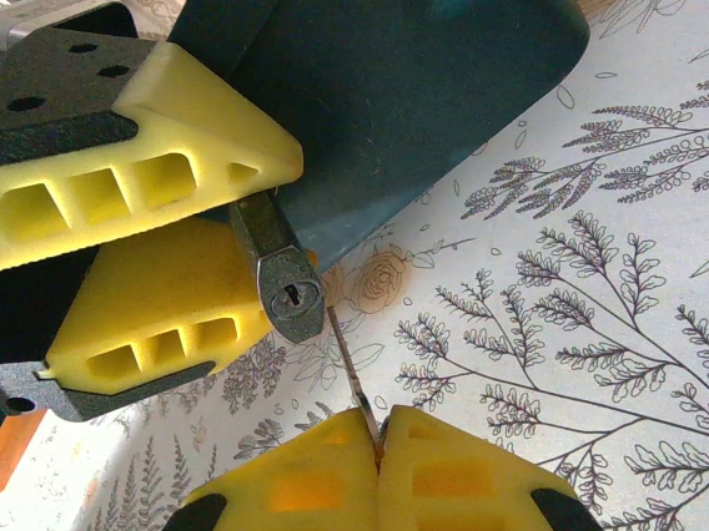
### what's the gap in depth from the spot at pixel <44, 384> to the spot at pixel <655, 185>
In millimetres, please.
22 millimeters

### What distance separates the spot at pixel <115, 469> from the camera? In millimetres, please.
300 millimeters

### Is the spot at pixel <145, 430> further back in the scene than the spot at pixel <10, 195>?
yep

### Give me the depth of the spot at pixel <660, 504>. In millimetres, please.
101 millimeters

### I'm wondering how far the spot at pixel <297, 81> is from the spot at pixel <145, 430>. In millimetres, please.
252 millimeters

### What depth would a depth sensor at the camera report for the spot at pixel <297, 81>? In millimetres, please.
113 millimeters

